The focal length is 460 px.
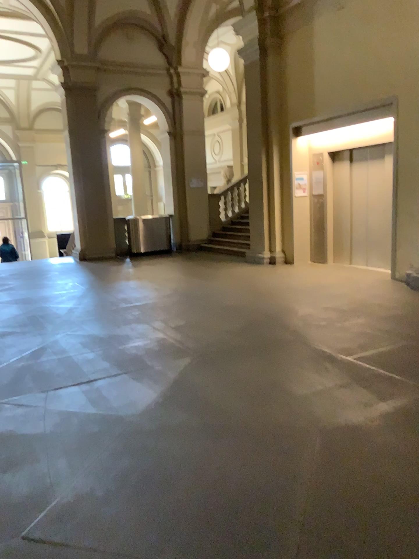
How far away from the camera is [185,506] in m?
2.10

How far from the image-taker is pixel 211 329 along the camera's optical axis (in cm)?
491

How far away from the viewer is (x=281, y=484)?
2232 millimetres

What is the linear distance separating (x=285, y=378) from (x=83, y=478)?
5.64ft

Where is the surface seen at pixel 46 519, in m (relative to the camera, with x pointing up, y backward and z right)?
(-1.08, -2.07, -0.73)

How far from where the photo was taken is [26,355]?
432cm

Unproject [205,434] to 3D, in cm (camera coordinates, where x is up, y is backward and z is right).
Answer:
(-93, -275, -3)

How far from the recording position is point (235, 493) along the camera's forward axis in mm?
2182

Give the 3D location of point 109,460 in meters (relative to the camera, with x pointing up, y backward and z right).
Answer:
(-0.99, -2.51, -0.55)

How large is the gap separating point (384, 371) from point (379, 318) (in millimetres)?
1502

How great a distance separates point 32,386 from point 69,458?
1223mm

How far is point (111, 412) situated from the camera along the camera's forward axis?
3096mm

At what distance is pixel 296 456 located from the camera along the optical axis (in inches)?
97.3

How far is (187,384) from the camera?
11.5 feet

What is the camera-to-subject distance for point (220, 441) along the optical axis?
105 inches

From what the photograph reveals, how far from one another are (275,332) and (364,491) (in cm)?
260

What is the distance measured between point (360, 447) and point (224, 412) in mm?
876
